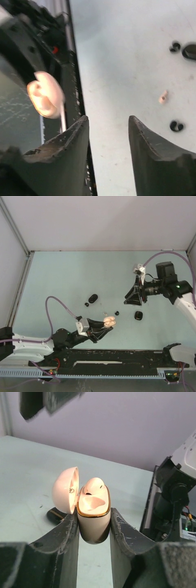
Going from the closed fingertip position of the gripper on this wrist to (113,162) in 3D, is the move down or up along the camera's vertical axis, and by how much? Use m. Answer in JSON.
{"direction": "down", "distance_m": 0.127}

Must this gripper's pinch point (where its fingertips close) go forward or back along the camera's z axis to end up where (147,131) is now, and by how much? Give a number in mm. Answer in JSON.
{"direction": "back", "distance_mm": 46}

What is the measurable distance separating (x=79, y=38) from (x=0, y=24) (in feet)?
1.105

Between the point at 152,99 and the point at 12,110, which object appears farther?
the point at 12,110

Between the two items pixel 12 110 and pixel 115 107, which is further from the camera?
pixel 12 110

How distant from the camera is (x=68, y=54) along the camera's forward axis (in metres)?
0.541

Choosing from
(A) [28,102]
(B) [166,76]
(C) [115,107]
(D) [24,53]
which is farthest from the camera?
(A) [28,102]

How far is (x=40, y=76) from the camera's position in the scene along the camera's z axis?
22.3 cm

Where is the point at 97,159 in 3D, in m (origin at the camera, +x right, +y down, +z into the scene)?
(-0.001, 0.144, 0.411)

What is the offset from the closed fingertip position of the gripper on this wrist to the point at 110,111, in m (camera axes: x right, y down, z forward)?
(0.024, 0.016, 0.282)

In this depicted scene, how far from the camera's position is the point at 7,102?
0.598m

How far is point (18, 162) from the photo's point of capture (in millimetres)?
42

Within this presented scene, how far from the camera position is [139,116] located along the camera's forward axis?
0.399m

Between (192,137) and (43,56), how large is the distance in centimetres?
31.3

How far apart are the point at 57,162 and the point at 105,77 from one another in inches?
16.20

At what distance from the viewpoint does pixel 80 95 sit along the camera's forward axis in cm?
48.6

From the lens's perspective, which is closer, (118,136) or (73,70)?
(118,136)

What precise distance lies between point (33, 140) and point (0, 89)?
0.845ft

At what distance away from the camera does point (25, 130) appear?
20.75 inches

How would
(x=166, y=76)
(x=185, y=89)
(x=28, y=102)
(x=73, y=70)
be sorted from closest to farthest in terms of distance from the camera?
(x=185, y=89) < (x=166, y=76) < (x=73, y=70) < (x=28, y=102)

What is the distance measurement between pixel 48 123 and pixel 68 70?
0.163m

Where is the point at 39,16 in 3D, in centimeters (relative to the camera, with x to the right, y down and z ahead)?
(-13.3, -18.4, 40.6)

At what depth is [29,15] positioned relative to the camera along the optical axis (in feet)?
1.184

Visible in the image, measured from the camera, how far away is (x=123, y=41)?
478 mm

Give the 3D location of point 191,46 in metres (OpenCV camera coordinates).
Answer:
(0.205, -0.112, 0.371)

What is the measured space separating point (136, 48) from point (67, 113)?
25.4 centimetres

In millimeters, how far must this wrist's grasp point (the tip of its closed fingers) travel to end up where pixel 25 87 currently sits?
147
